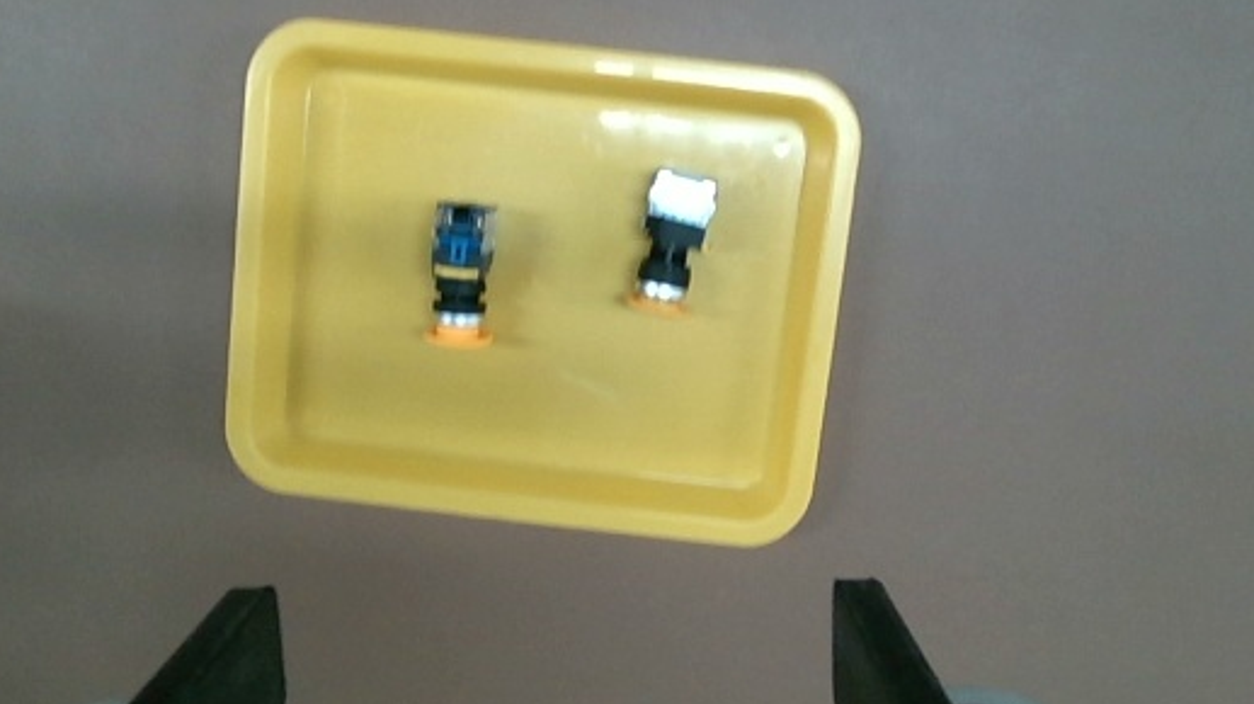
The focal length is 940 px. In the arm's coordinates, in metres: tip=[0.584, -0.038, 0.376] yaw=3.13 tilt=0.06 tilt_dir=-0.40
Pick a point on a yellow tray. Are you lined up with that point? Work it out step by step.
Yellow tray: at (610, 416)
Spot straight below the gripper: (628, 297)
Gap right in the image ≈ -0.012 m
Gap up in the image ≈ -0.069 m
Image right, in the arm's axes = (cos(yaw), sin(yaw)) = (cos(3.13), sin(3.13)) = (-1.000, 0.012)
Image up, in the arm's axes = (-sin(yaw), cos(yaw)) = (-0.012, -1.000)
Move = gap right × image right + gap up × image up = -0.012 × (-1.000, 0.012) + (-0.069) × (-0.012, -1.000) = (0.013, 0.069) m
Target = tip + move = (0.584, -0.038) + (0.013, 0.069) = (0.597, 0.031) m
Distance to move = √(0.013² + 0.069²) = 0.070 m
Lined up (within 0.02 m)? 0.070 ≥ 0.02, so no
